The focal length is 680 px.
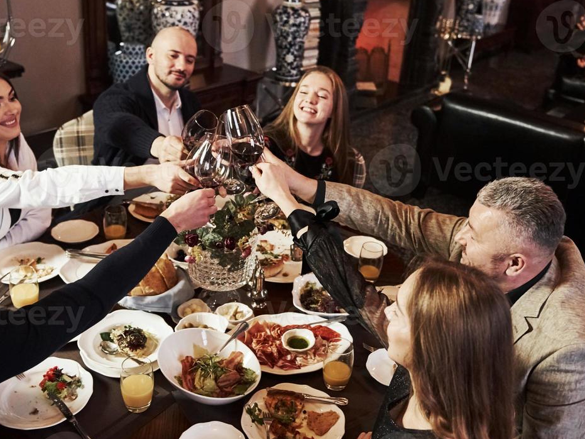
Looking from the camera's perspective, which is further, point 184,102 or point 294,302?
point 184,102

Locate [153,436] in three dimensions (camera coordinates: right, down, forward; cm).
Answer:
(-29, 46, 146)

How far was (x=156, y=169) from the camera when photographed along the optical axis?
79.8 inches

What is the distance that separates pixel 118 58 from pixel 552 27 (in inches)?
271

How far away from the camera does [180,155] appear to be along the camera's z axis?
2285mm

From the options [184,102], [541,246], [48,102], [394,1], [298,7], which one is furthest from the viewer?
[394,1]

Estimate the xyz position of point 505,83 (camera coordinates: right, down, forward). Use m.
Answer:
(2.32, -1.48, 7.47)

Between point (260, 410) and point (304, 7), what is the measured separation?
4.08m

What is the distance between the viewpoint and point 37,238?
229 cm

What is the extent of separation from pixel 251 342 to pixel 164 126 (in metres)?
1.45

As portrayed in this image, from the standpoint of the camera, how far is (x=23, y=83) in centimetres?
381

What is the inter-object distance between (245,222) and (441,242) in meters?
0.68

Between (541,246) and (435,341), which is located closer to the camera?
(435,341)

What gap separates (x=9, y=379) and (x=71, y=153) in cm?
134

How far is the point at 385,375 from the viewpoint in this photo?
5.52ft

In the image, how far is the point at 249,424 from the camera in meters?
1.50

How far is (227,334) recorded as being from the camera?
173 centimetres

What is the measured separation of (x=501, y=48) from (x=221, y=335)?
794 cm

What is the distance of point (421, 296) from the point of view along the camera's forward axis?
50.3 inches

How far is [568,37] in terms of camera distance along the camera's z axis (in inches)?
343

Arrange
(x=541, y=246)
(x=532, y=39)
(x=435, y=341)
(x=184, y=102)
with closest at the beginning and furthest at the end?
(x=435, y=341)
(x=541, y=246)
(x=184, y=102)
(x=532, y=39)

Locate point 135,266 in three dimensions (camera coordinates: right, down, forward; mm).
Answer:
(-356, 106, 1543)

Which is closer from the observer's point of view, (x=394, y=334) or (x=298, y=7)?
(x=394, y=334)
